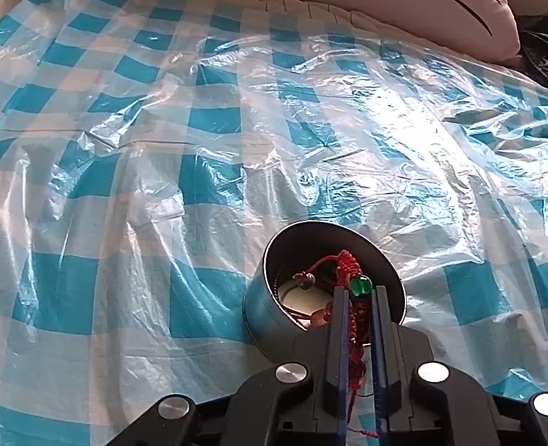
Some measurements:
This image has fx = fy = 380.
* **farther one between the round metal tin and the surface at (281, 439):** The round metal tin.
* **blue checked plastic sheet (x, y):** (172, 147)
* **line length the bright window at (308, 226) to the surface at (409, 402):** Not in frame.
